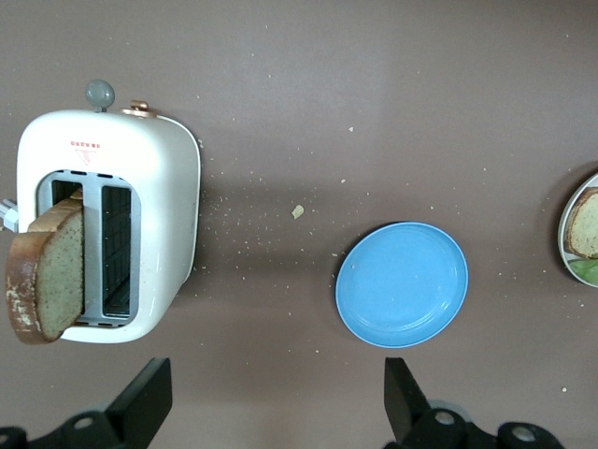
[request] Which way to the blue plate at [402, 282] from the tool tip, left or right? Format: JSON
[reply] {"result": "right"}
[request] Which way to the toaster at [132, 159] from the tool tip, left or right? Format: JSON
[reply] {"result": "left"}
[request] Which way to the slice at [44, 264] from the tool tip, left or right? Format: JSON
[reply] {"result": "left"}
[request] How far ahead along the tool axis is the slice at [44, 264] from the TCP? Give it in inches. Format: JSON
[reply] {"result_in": 4.2}
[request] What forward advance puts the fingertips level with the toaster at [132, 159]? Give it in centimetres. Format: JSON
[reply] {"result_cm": 15.7}
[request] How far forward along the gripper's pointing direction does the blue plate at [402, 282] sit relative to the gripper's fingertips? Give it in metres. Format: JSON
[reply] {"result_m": 0.375}
